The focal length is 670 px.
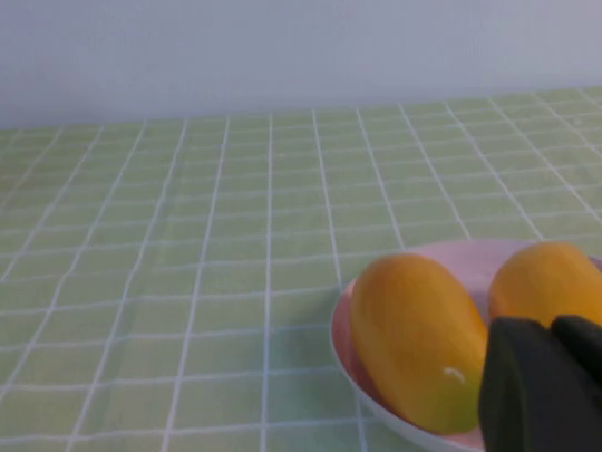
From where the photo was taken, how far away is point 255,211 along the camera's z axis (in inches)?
21.69

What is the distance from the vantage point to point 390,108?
74.6cm

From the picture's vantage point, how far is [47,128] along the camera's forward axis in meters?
0.786

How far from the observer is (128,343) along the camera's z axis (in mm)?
407

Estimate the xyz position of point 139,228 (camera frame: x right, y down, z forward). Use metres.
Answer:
(-0.130, 0.002, 0.542)

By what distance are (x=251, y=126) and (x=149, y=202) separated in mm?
191

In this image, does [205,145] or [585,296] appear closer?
[585,296]

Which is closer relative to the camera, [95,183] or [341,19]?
[95,183]

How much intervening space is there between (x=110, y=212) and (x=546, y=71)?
0.490 m

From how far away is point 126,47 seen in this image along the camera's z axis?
2.371ft

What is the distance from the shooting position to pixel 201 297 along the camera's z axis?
44.4 centimetres

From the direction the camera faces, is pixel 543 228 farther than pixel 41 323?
Yes

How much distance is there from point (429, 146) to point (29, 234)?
36.5 cm

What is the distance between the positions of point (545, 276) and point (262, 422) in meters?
0.157

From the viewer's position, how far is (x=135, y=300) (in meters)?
0.448

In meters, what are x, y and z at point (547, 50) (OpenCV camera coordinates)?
(0.263, -0.187, 0.733)

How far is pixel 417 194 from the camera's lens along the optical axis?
0.554 meters

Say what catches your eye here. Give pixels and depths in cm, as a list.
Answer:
- pink plate (473, 260): 44.1 cm
